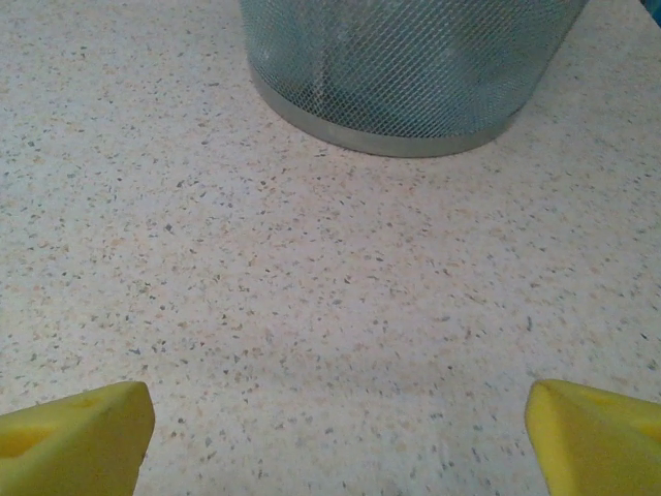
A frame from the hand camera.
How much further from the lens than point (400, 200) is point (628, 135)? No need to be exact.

Relative to point (400, 200), point (628, 135) is further back by 52mm.

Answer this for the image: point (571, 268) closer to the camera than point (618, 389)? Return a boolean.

false

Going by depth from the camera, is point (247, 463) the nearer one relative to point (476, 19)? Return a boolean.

true

